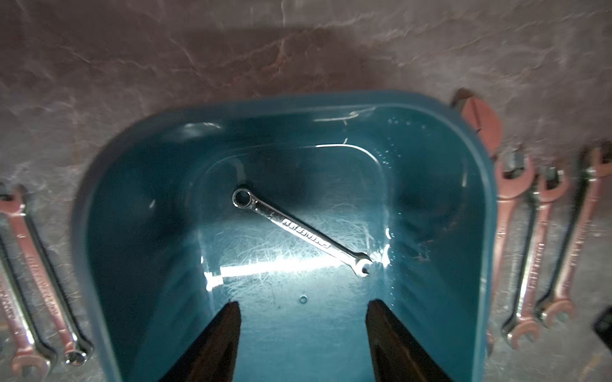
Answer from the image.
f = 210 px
Query: Measure the sideways offset of the silver open-end wrench @ <521, 325> from the jaws.
Result: Right 19.9 centimeters
Query: Where is the small chrome wrench @ <245, 201> left-right relative to the gripper fingers, and how far?
Result: Left 3.9 centimeters
Query: How far from the camera would you say the silver open-end wrench @ <521, 325> is?
Result: Approximately 19.5 centimeters
